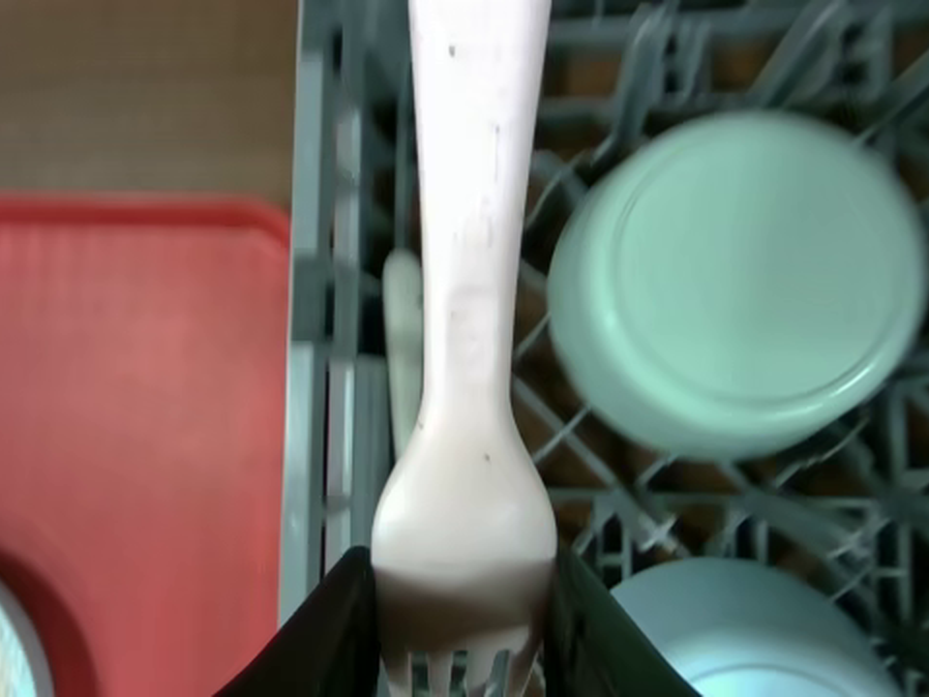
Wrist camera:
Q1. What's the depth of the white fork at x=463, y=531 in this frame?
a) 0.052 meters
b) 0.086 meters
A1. b) 0.086 meters

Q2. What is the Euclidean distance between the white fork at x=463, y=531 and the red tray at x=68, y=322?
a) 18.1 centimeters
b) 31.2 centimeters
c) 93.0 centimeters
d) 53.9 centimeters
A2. b) 31.2 centimeters

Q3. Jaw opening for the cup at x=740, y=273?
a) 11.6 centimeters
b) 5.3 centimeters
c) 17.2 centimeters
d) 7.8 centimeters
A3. a) 11.6 centimeters

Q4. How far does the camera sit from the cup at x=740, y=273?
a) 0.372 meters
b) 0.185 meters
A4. b) 0.185 meters

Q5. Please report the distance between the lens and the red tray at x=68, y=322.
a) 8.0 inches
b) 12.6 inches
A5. b) 12.6 inches

